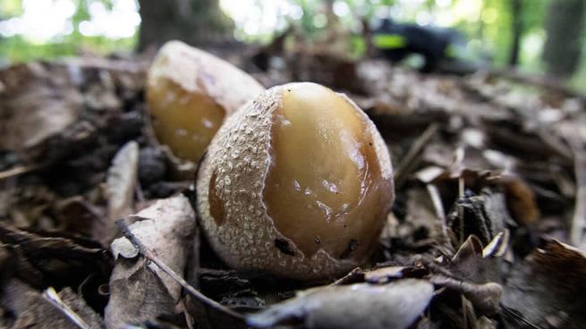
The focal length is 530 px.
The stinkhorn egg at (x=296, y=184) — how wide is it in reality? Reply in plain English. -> The true width of the stinkhorn egg at (x=296, y=184) is 4.8 cm.
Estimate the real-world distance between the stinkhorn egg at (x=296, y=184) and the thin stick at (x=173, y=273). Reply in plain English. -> Going straight from the stinkhorn egg at (x=296, y=184) to the thin stick at (x=173, y=273) covers 3.5 cm.
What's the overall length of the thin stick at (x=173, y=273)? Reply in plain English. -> The span of the thin stick at (x=173, y=273) along its longest direction is 3.7 cm.
